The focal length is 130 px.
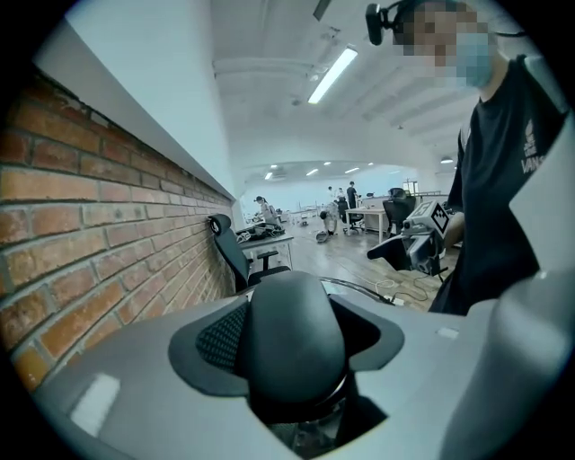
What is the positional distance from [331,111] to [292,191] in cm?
310.8

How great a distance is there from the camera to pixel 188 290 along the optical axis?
1.662ft

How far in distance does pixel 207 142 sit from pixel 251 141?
2.204m

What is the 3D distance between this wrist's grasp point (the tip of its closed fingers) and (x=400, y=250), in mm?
324

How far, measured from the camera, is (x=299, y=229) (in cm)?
512.0

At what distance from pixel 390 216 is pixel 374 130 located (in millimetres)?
2898

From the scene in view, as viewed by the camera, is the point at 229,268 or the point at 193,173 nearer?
the point at 193,173

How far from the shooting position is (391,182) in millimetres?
3751

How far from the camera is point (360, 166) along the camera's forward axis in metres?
4.197

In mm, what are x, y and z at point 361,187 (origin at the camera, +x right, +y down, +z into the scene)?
(2649, -1468, 4345)

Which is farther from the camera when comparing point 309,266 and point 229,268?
point 309,266

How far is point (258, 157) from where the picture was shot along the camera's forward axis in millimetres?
2733

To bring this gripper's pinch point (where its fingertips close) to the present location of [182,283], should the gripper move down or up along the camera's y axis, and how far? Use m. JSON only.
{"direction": "down", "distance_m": 0.187}

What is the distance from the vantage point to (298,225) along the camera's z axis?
526.5 cm

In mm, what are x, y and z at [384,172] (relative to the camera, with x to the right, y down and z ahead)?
(3340, -1949, 3878)

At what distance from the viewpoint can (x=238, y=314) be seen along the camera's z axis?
0.088 meters

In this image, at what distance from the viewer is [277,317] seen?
8.4cm

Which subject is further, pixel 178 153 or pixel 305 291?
pixel 178 153

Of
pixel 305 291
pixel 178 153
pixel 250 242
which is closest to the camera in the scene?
pixel 305 291

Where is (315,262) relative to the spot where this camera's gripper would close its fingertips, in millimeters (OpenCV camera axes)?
(553, 614, 2444)

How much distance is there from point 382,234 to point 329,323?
127.76 inches

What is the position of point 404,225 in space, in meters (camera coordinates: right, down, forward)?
(0.291, -0.009, 0.273)

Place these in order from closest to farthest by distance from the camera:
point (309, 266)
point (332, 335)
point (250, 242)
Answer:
point (332, 335) < point (250, 242) < point (309, 266)

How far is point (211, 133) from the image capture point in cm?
93.6

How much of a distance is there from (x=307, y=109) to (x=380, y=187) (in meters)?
3.365

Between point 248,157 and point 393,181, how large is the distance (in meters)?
4.498

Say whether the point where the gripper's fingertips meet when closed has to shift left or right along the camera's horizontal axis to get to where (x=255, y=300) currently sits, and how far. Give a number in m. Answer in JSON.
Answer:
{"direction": "left", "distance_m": 0.034}
